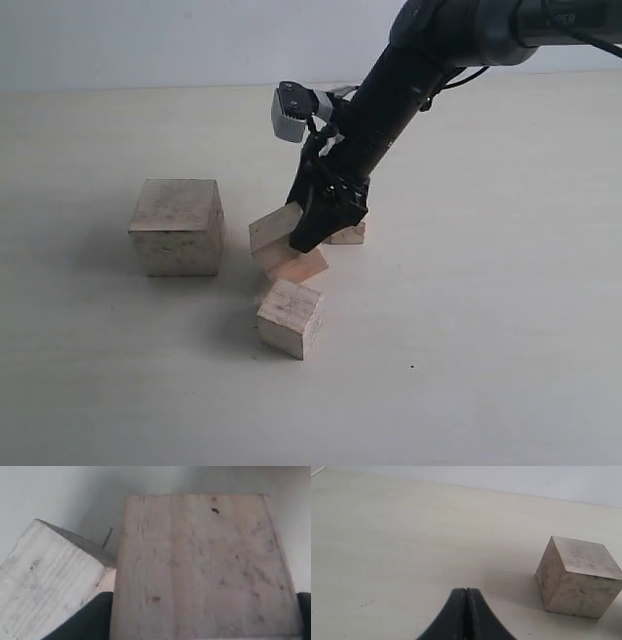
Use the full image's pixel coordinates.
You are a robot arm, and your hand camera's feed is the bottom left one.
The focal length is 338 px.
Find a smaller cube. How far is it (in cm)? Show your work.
Location: (43, 580)
Endpoints: (12, 639), (78, 546)
Apparent size = √((78 − 12)² + (639 − 546)²) = 114 px
Real size ≈ 5.1 cm
Distance from the camera = focal length × real size / apparent size = 338 × 5.1 / 114 = 15.1 cm
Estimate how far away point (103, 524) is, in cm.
21.7
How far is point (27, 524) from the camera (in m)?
0.23
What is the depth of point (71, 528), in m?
0.22
